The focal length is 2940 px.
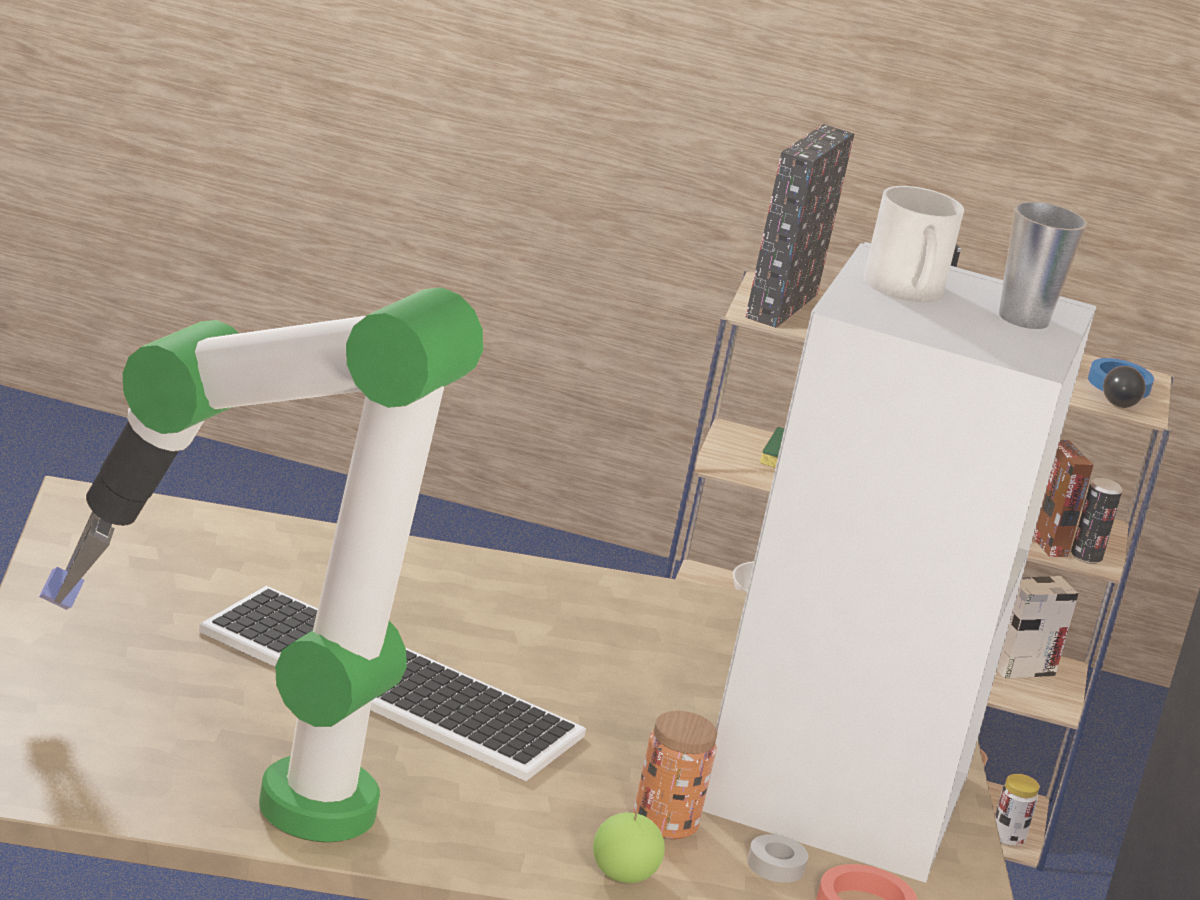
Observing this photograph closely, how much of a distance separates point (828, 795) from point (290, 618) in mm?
663

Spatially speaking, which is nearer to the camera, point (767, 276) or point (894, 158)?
point (767, 276)

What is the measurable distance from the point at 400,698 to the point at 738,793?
0.391 metres

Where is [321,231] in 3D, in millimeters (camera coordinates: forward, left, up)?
(5641, 535, 420)

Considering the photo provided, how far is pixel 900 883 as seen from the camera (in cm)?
305.9

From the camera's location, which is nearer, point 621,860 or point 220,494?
point 621,860

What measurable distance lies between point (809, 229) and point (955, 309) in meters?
1.685

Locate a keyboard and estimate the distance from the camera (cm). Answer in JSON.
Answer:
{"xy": [420, 692], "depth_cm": 324.9}

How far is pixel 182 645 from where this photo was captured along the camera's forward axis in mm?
3281

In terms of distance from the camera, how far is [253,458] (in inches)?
229.05

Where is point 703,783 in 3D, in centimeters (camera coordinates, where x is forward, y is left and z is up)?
(307.9, -10.9, -35.0)

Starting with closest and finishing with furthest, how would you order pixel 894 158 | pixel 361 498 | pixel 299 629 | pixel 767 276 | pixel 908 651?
pixel 361 498 < pixel 908 651 < pixel 299 629 < pixel 767 276 < pixel 894 158

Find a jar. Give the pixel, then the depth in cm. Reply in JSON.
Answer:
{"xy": [677, 773], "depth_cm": 305.9}

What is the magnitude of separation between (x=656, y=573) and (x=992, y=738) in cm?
75.5

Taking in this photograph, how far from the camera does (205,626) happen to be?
330.4cm

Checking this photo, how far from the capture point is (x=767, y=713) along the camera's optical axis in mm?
3098

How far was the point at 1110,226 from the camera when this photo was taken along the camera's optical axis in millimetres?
5322

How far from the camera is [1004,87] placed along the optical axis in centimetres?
526.4

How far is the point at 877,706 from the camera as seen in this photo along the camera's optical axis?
120.38 inches
